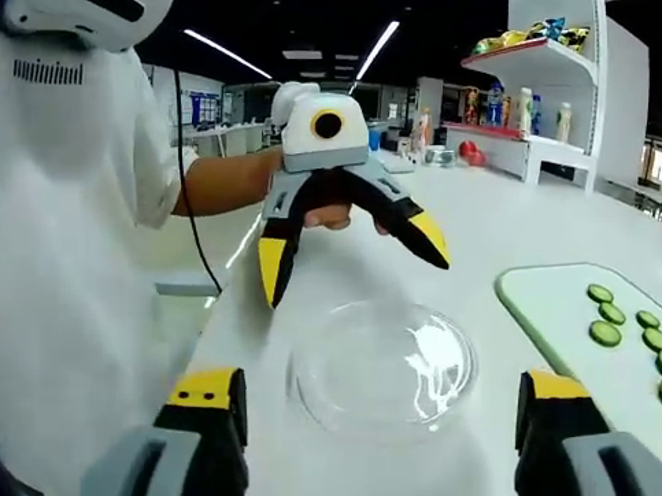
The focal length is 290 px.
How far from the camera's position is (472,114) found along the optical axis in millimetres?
1198

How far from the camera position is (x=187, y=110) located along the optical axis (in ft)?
18.502

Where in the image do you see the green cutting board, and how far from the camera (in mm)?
(621,352), 126 mm

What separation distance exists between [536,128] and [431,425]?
1358 mm

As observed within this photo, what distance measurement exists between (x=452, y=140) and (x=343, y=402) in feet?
4.637

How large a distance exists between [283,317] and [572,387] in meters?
0.194

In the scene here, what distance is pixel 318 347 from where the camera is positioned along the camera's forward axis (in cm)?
18.9

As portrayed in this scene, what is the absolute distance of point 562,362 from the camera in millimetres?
140

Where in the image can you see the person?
[52,222]

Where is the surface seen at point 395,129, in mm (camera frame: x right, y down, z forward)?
(286, -553, 1239)

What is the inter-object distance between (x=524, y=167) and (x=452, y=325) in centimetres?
85.1

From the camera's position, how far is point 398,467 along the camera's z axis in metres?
0.106

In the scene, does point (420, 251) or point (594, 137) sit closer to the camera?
point (420, 251)

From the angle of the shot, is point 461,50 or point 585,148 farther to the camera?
point 461,50

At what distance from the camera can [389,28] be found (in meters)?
3.821

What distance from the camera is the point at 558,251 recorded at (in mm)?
308

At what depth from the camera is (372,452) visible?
116mm

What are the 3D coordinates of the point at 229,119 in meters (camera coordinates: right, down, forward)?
(-2.703, -3.165, 6.536)

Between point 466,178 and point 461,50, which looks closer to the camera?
point 466,178
